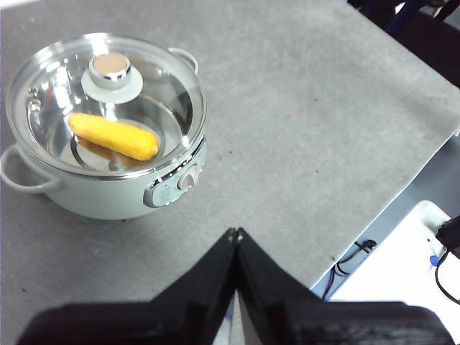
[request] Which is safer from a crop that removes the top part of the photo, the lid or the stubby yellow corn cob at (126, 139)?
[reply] the stubby yellow corn cob
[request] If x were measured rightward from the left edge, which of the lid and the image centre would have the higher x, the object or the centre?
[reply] the centre
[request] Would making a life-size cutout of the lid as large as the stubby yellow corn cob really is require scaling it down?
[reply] yes
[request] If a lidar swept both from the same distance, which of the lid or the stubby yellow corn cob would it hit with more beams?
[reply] the lid
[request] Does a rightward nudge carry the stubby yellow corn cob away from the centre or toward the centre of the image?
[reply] toward the centre
